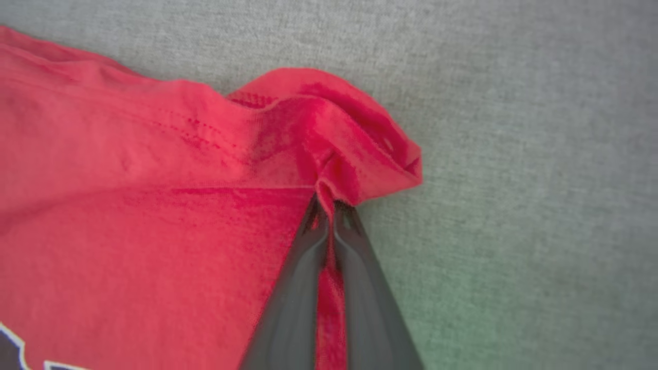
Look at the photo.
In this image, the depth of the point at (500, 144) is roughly 9 centimetres.
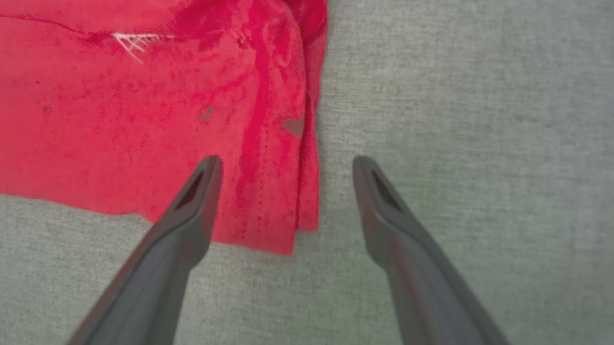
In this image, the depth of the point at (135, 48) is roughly 13 centimetres.
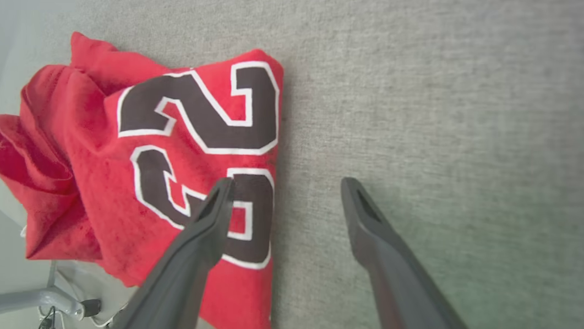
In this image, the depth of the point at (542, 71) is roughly 9 centimetres.
